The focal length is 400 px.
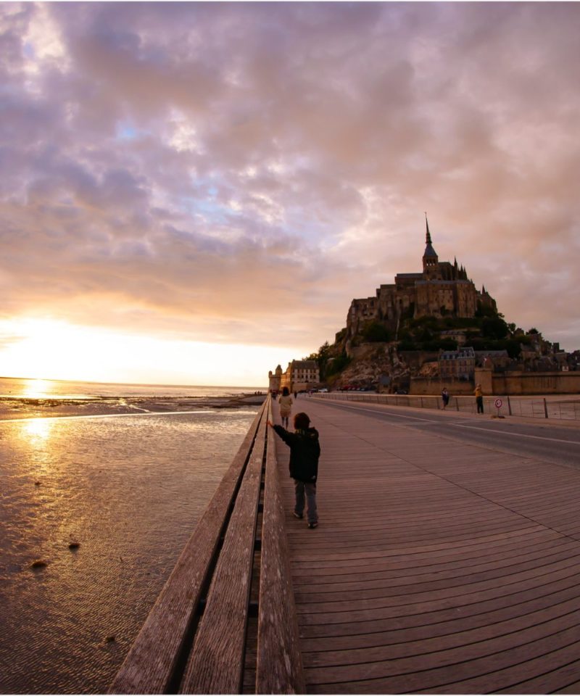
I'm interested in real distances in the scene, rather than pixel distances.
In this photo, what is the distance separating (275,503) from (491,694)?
2.87m

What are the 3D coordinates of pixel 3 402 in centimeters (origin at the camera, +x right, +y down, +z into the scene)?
(-3285, 619, 4578)

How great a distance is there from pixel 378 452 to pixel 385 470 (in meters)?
2.19

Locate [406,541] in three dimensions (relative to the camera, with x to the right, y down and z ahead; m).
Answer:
(1.19, 1.98, 4.08)

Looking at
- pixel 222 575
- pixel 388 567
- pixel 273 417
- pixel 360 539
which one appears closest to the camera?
pixel 222 575

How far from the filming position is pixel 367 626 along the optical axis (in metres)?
2.62

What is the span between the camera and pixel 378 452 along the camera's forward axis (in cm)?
976

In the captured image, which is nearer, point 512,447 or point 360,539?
point 360,539

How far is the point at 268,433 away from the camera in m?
12.4

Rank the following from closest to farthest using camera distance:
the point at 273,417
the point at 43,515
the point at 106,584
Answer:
the point at 106,584 < the point at 43,515 < the point at 273,417

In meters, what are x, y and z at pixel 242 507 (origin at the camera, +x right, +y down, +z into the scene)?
(-0.54, 1.82, 4.56)

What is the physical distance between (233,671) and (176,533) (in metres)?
5.22

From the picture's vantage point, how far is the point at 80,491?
30.1 feet

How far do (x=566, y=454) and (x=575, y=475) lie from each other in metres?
2.37

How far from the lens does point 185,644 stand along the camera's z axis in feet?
6.88

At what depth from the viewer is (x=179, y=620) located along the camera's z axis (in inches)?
88.2

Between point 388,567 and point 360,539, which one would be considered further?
point 360,539

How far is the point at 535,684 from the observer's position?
2098 millimetres

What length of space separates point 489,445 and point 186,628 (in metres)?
9.94

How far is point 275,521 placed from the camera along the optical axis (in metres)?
3.94

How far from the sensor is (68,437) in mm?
18562

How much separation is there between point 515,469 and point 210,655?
6983 mm

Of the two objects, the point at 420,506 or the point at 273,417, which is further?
the point at 273,417
